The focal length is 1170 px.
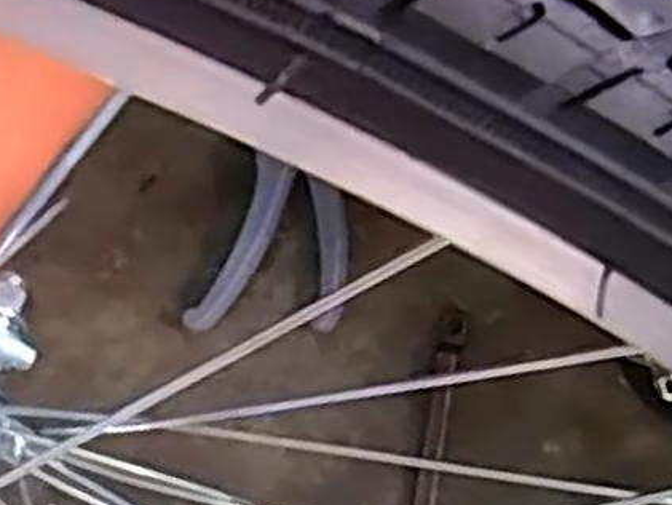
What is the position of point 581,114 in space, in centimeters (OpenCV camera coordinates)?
(2.1, -1.2, 9.8)

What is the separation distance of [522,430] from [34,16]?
0.486 metres

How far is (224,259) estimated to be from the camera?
0.628 m

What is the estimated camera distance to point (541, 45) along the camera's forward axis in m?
0.095

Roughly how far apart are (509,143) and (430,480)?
486mm

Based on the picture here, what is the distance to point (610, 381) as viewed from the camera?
0.575m

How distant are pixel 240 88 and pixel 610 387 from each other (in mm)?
490

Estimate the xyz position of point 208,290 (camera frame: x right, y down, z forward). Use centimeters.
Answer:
(-6.2, 1.9, 62.8)

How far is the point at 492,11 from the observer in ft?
0.308

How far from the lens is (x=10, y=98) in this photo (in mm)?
337

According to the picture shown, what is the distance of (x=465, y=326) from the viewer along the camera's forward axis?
1.943 ft

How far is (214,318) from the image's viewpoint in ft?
2.069

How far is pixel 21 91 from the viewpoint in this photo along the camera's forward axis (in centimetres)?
33.5

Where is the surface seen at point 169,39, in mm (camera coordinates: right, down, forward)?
(-14, -19, 109)

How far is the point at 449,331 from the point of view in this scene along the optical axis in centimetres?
59.5

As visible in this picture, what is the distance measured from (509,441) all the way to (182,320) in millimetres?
180
